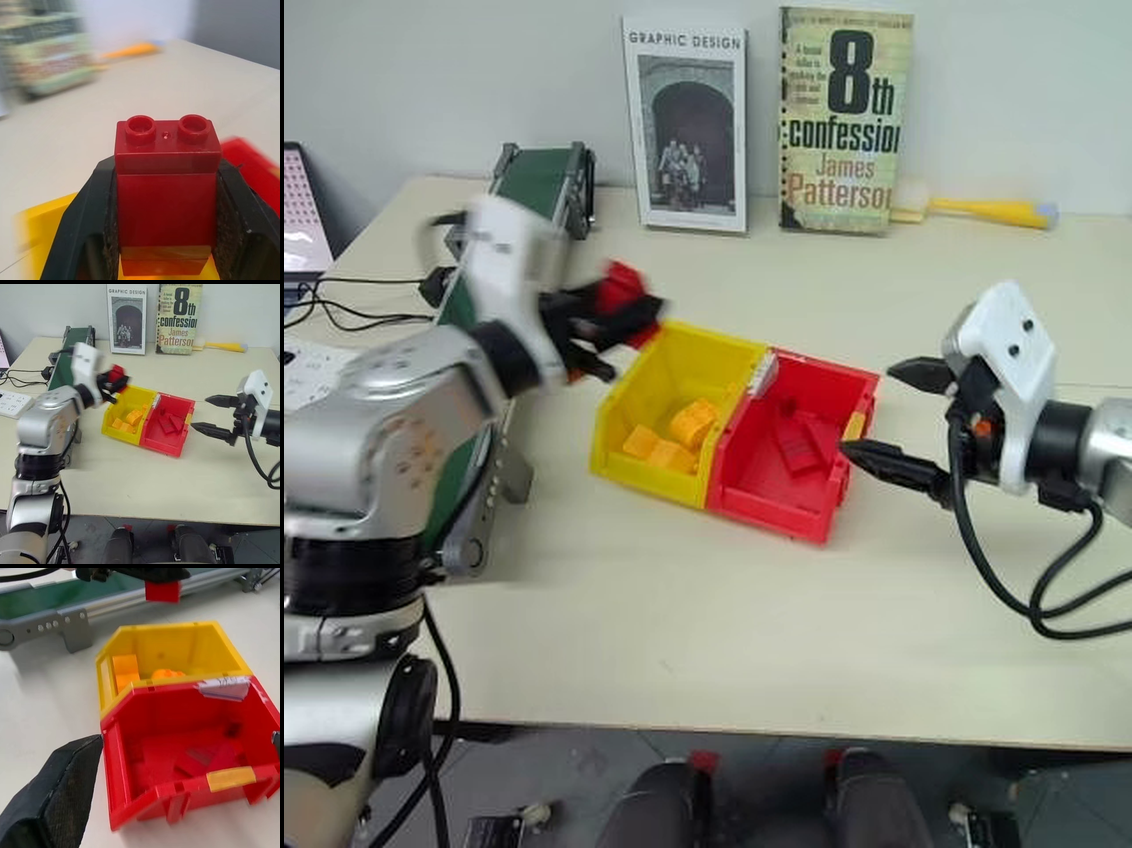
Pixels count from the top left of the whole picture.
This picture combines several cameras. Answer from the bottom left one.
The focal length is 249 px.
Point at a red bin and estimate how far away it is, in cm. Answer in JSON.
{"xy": [154, 801], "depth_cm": 18.3}
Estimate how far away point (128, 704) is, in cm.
25.4
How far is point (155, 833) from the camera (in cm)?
23.4
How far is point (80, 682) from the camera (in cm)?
36.7
